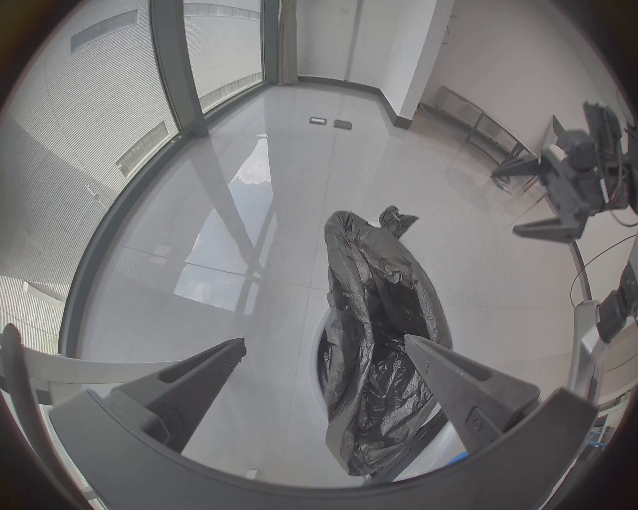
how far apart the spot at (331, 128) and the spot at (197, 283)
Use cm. 108.6 centimetres
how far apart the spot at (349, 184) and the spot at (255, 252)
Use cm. 46.0 centimetres
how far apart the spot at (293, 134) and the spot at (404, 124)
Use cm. 91.1 centimetres
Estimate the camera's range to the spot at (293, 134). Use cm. 84.0 centimetres
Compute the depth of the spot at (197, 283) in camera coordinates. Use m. 0.430 metres
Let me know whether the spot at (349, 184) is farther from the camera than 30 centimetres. yes
